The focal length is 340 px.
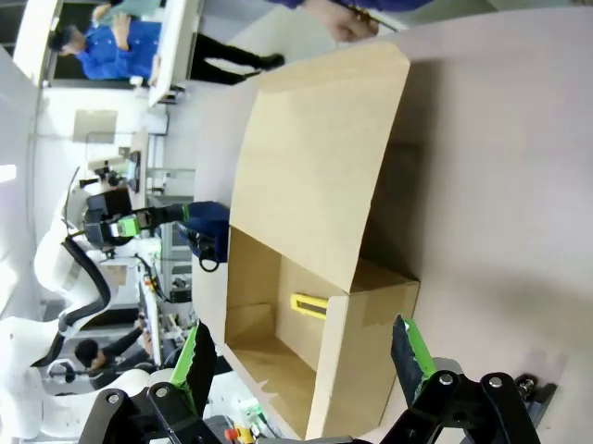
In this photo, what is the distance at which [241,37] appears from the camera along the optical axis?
9.482 feet

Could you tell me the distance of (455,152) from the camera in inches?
9.91

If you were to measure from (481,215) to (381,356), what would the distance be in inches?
5.92

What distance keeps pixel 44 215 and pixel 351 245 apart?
6.14 m

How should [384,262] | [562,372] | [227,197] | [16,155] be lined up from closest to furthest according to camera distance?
1. [562,372]
2. [384,262]
3. [227,197]
4. [16,155]

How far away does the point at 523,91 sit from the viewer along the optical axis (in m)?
0.19

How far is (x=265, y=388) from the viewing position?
1.243 feet

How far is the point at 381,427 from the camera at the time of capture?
0.32 metres

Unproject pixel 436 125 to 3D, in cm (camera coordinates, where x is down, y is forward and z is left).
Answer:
(-9.1, 26.5, -12.1)

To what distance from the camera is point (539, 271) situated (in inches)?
7.57

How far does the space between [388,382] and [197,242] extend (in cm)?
38.6

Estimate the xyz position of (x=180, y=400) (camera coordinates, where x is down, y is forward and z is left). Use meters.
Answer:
(0.052, 0.089, 0.035)

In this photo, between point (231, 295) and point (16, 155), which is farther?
point (16, 155)

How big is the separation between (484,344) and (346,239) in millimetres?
141

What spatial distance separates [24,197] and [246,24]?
417.7 cm

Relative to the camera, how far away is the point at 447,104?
25.3 cm

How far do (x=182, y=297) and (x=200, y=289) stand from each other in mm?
1457

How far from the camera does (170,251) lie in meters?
2.12

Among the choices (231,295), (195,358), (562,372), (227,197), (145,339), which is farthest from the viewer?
(145,339)

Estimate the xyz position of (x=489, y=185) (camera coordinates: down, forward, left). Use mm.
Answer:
(-34, 226, -147)

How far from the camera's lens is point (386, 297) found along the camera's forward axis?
264 mm

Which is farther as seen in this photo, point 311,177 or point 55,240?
point 55,240

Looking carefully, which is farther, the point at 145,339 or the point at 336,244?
the point at 145,339
